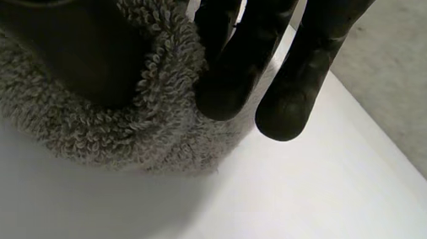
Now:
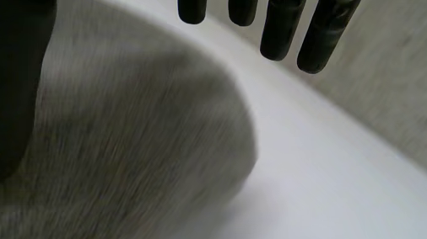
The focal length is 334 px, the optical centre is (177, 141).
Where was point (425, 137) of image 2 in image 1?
[345, 46]
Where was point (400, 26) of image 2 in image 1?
out of view
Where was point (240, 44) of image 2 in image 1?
out of view
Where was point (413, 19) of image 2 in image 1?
out of view
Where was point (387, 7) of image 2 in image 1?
out of view
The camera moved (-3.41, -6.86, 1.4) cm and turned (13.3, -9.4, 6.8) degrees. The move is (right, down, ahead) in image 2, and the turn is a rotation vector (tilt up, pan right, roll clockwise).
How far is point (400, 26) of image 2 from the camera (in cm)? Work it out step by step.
Match in image 1: out of view, so can't triangulate
Depth ≈ 54.3 cm
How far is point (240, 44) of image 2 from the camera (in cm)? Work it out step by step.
Match in image 1: out of view, so can't triangulate
Depth ≈ 67.9 cm
